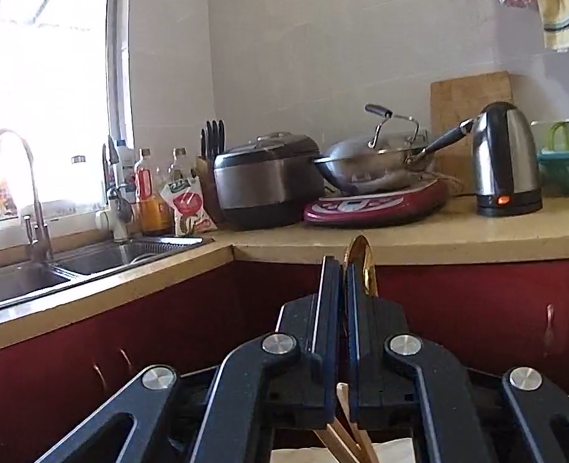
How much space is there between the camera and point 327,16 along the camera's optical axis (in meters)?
1.245

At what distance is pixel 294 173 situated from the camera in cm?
103.1

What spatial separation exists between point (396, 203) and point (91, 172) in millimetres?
1063

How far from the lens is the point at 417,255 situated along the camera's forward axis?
2.107 feet

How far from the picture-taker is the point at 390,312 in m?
0.099

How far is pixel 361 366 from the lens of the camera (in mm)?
80

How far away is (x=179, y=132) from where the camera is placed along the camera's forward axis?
1.513 meters

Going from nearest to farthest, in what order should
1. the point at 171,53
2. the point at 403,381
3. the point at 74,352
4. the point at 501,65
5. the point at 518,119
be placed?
the point at 403,381, the point at 74,352, the point at 518,119, the point at 501,65, the point at 171,53

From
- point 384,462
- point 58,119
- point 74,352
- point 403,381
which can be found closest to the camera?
point 403,381

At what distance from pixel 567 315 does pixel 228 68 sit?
5.136 ft

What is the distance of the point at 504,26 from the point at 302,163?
755 mm

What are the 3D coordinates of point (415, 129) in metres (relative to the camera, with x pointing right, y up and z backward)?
(0.301, 0.234, -0.827)

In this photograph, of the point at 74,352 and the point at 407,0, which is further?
the point at 407,0

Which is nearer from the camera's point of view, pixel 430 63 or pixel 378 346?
pixel 378 346

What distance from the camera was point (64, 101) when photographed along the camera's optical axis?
3.906ft

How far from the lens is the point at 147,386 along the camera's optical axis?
0.238 ft

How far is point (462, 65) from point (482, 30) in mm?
135

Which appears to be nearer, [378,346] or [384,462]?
[378,346]

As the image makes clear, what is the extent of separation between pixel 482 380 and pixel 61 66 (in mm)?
1549

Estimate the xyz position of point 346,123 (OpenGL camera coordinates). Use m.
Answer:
(0.217, 0.379, -1.299)

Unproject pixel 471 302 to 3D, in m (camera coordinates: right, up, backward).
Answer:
(0.319, -0.133, -0.603)

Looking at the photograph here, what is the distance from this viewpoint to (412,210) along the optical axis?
2.645 feet

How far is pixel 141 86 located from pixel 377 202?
105.4cm
